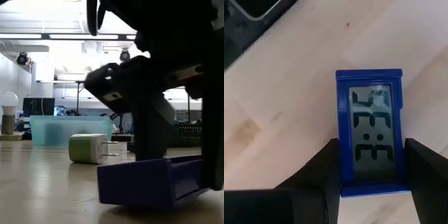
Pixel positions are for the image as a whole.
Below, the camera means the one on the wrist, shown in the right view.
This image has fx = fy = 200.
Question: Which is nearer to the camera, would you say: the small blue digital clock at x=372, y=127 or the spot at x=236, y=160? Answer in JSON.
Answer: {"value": "small blue digital clock at x=372, y=127"}

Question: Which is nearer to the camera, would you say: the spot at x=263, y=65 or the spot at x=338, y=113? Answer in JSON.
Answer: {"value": "spot at x=338, y=113"}

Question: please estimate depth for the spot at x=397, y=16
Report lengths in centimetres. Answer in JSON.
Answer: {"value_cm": 11.0}

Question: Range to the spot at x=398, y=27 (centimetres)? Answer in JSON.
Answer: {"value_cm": 11.0}

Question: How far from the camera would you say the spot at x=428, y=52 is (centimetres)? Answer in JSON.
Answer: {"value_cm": 10.4}

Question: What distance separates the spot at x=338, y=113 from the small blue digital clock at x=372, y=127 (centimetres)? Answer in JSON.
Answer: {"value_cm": 1.8}

